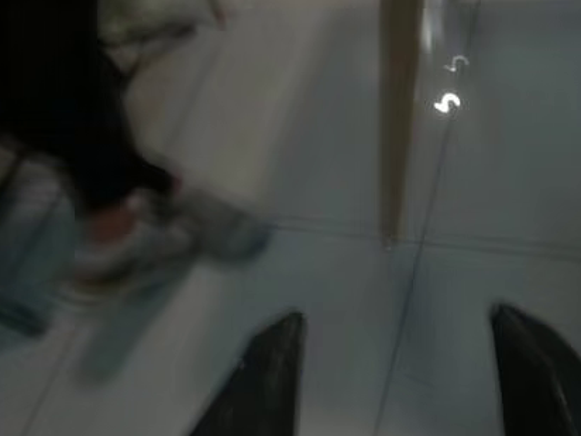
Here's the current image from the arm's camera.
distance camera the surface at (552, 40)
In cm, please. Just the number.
93.5
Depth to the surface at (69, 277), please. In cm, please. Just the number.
93.8
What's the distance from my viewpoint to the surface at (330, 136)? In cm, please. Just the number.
97.8
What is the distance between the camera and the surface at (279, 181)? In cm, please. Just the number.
96.4
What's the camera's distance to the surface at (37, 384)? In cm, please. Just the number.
90.9
